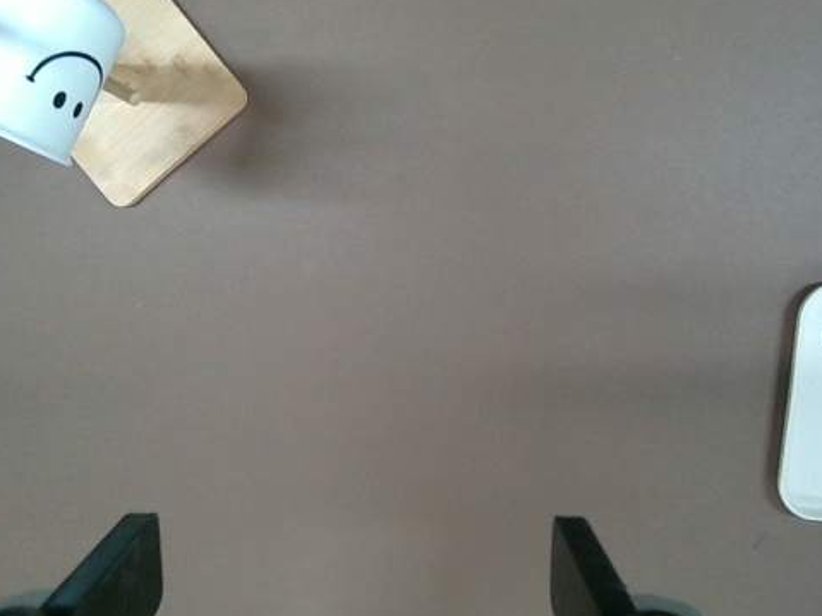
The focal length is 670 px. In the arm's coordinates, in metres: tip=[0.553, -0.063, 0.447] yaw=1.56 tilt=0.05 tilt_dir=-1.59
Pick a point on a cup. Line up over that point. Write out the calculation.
Cup: pixel (24, 78)
Spot straight below the gripper: (414, 325)
Error right in the picture ≈ -0.180 m
Error up in the picture ≈ 0.159 m
Picture right, in the arm's axes = (cos(yaw), sin(yaw)) = (cos(1.56), sin(1.56)) = (0.011, 1.000)
Picture up, in the arm's axes = (-sin(yaw), cos(yaw)) = (-1.000, 0.011)
Move = error right * picture right + error up * picture up = -0.180 * (0.011, 1.000) + 0.159 * (-1.000, 0.011) = (-0.161, -0.178) m
New position = tip + move = (0.553, -0.063) + (-0.161, -0.178) = (0.392, -0.241) m
Length of the move = sqrt((-0.161)^2 + (-0.178)^2) = 0.240 m
Lined up before the move (within 0.02 m)? 0.240 >= 0.02, so no
